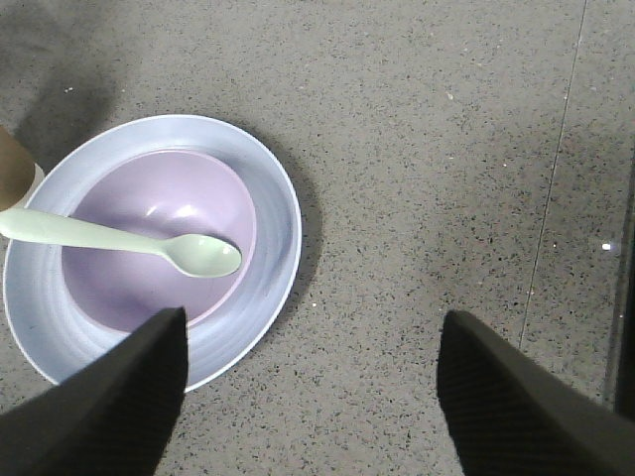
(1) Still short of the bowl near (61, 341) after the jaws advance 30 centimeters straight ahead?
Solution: No
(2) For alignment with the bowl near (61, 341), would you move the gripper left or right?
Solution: Left
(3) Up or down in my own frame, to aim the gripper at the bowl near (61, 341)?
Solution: Down
